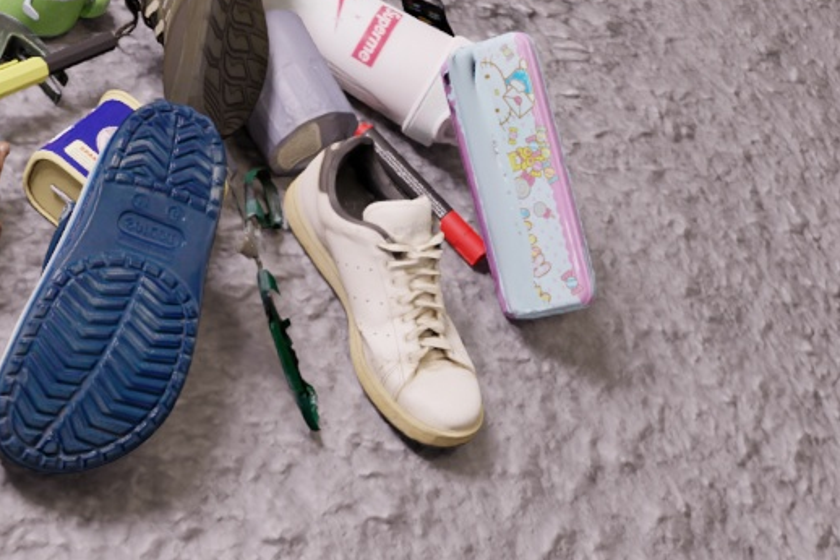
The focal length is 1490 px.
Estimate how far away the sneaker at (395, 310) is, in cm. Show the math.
Edges: (326, 146), (463, 443)
Real size across the view ≈ 23.3 cm
Apparent size = sqrt((463 - 326)^2 + (443 - 146)^2) = 327 px
Depth = focal length * real size / apparent size = 1490 * 23.3 / 327 = 106.2 cm
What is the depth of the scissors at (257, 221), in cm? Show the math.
Edges: (255, 167), (309, 429)
Real size across the view ≈ 18.6 cm
Apparent size = sqrt((309 - 255)^2 + (429 - 167)^2) = 268 px
Depth = focal length * real size / apparent size = 1490 * 18.6 / 268 = 103.4 cm
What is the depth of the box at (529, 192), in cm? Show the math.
Edges: (480, 41), (553, 316)
Real size across the view ≈ 21.7 cm
Apparent size = sqrt((553 - 480)^2 + (316 - 41)^2) = 285 px
Depth = focal length * real size / apparent size = 1490 * 21.7 / 285 = 113.4 cm
